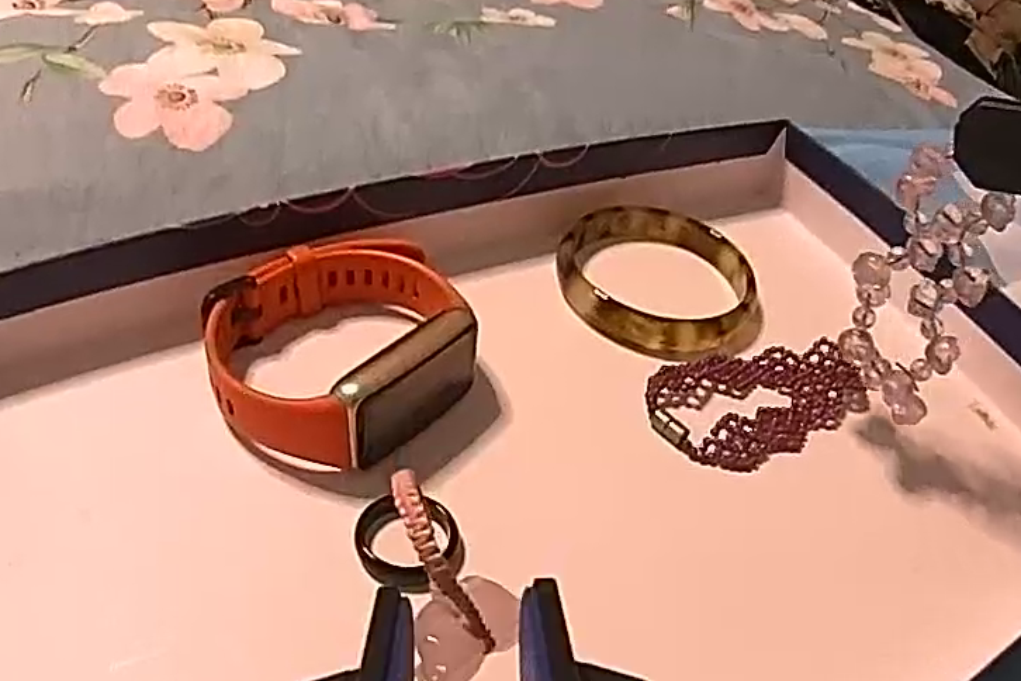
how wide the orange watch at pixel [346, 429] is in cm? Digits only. 6.6
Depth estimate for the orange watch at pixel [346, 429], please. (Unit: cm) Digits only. 18.6
